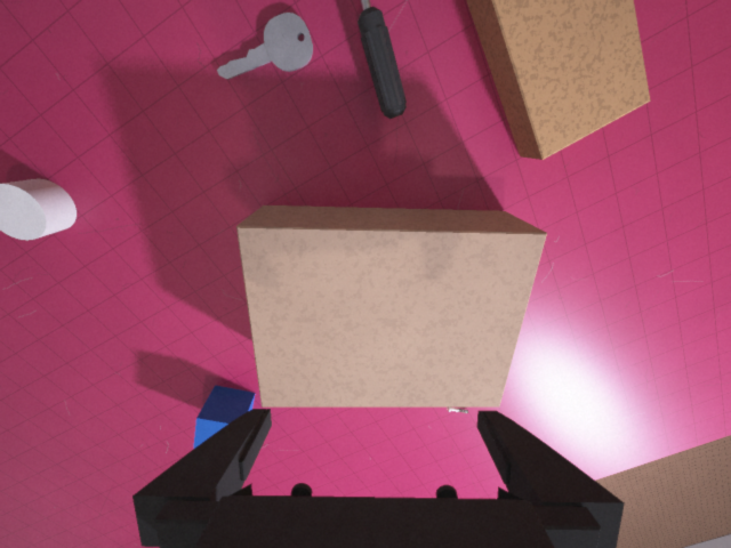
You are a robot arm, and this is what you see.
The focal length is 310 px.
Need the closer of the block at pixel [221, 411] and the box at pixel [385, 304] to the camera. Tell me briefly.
The box, by the look of it.

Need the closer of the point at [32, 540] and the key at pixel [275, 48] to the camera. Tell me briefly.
The key at pixel [275, 48], by the look of it.

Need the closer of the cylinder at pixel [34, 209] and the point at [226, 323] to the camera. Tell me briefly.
The cylinder at pixel [34, 209], by the look of it.

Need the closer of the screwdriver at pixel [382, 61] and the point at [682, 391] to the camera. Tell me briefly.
The screwdriver at pixel [382, 61], by the look of it.

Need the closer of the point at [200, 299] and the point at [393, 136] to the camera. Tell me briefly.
The point at [393, 136], by the look of it.

